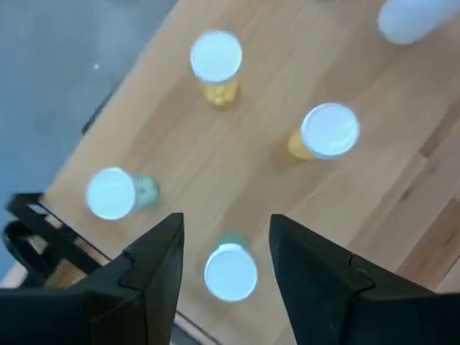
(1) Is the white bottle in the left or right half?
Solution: right
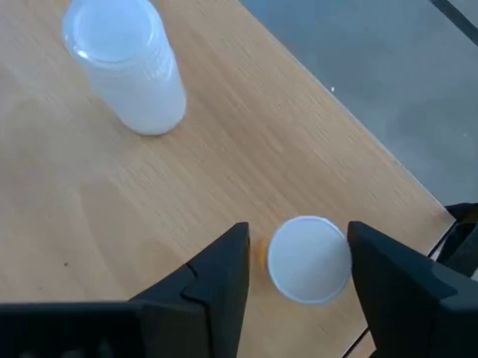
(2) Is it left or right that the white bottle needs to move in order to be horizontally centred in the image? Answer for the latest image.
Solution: right
